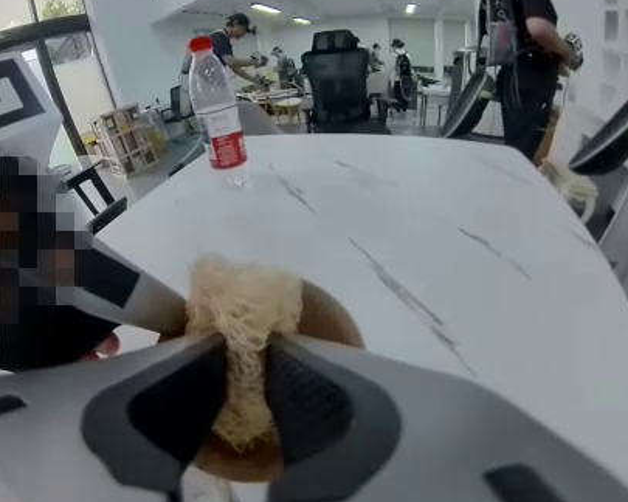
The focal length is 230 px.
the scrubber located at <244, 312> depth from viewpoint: 9.5cm
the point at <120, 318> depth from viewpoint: 8.6cm
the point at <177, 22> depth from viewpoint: 279.8cm
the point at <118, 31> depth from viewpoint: 192.4cm
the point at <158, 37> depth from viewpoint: 262.1cm
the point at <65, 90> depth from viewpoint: 175.1cm
